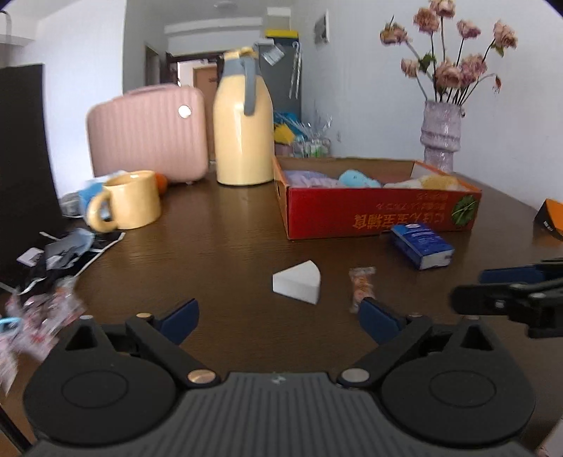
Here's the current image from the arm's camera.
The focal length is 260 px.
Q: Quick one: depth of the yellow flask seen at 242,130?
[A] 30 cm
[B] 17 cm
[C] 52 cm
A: C
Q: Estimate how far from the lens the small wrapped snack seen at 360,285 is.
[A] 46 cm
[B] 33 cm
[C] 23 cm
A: C
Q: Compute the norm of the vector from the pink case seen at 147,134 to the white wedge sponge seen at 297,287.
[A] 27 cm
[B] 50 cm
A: B
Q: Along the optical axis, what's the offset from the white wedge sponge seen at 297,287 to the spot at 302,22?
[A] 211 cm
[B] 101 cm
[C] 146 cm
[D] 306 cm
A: A
